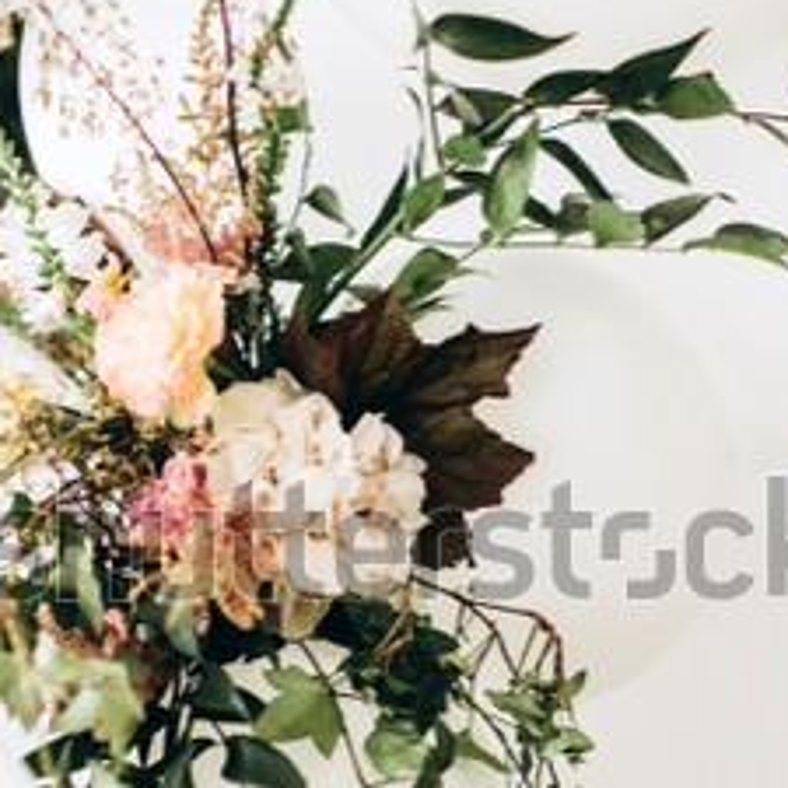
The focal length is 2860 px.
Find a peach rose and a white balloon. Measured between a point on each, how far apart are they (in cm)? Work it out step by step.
Peach rose: pixel (162, 344), depth ≈ 131.4 cm
White balloon: pixel (597, 450), depth ≈ 144.0 cm
Offset in the image plane ≈ 21.2 cm
Depth offset = 144.0 - 131.4 = 12.6 cm
Distance = √(offset in the image plane² + depth offset²) = √(21.2² + 12.6²) = 24.7 cm
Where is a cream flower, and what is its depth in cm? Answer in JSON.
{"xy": [313, 495], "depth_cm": 133.3}
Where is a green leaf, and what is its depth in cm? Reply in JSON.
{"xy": [488, 36], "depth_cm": 138.2}
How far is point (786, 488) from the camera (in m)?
1.61
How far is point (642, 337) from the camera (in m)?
1.46
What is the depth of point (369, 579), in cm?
137.9
